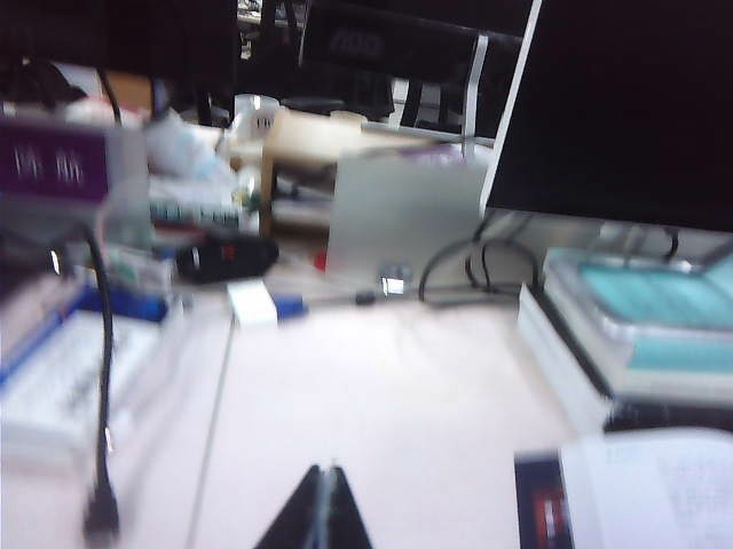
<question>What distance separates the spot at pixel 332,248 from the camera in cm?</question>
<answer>about 62.9 cm</answer>
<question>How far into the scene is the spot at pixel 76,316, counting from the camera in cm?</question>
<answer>about 48.1 cm</answer>
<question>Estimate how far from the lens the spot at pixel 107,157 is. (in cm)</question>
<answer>about 53.1 cm</answer>
